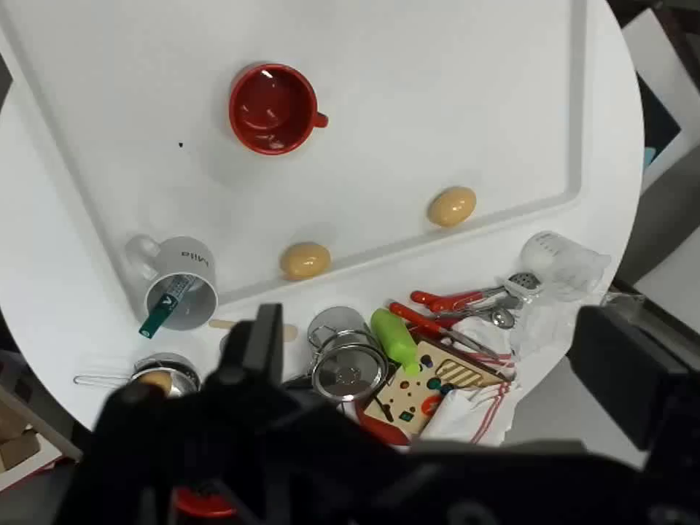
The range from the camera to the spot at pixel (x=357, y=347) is 729 mm.
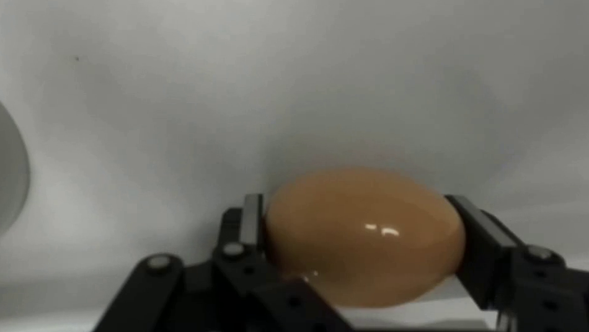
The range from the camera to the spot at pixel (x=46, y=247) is 186 mm.
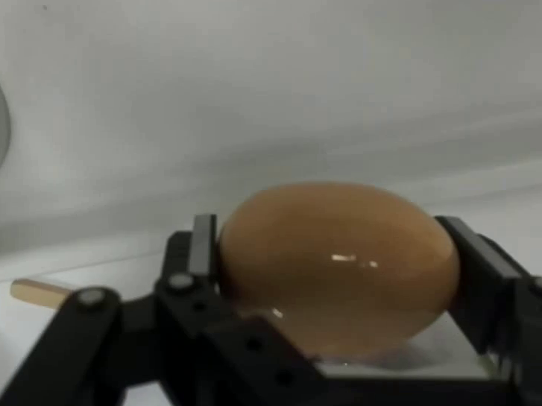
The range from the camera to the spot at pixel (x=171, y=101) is 218 mm.
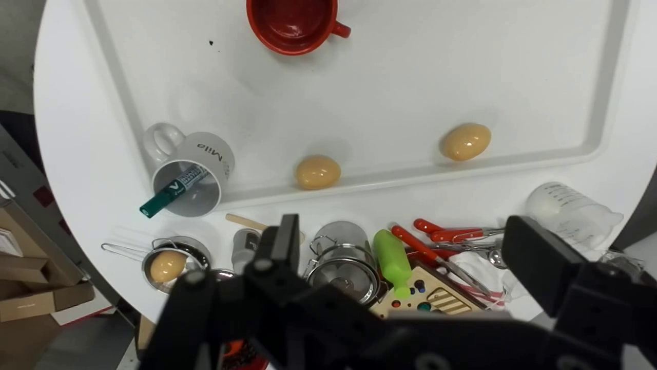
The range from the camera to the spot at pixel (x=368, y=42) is 473 mm.
